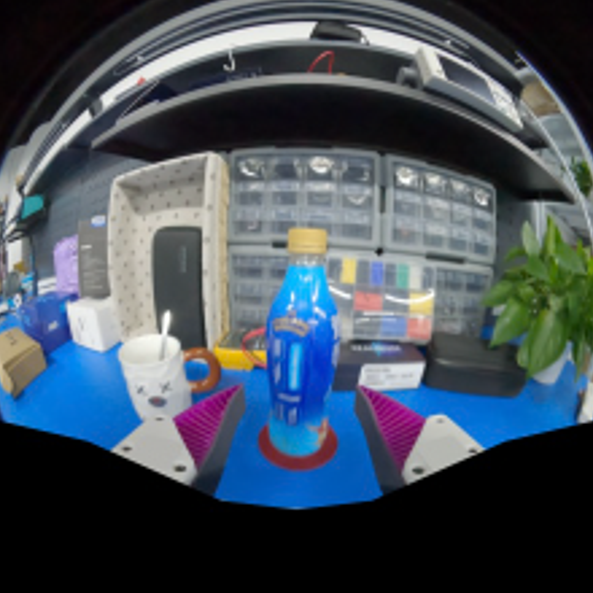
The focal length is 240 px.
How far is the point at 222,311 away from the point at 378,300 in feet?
0.883

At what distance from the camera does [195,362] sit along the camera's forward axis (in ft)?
1.246

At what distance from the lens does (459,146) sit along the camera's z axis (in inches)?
12.09

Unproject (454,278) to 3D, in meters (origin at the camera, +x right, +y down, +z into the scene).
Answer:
(0.313, -0.034, 0.391)

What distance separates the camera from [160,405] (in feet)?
0.678

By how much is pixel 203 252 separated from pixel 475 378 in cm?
45.5

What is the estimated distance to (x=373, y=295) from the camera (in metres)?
0.365

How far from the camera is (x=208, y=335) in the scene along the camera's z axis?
369 mm

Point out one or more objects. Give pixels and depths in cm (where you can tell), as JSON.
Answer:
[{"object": "white cup", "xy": [154, 378], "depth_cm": 20.0}, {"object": "red ring marking", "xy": [297, 464]}]

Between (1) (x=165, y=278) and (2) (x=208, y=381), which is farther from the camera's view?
(1) (x=165, y=278)

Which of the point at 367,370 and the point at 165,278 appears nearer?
the point at 367,370

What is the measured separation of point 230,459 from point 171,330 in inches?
10.31

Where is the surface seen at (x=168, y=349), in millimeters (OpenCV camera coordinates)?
(-161, 66, 260)

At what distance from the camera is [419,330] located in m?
0.358

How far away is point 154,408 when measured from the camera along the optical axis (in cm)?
20.4

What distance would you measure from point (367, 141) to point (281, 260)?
1.052 feet

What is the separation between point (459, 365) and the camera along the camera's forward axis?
10.51 inches

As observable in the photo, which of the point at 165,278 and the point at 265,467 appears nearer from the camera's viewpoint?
the point at 265,467
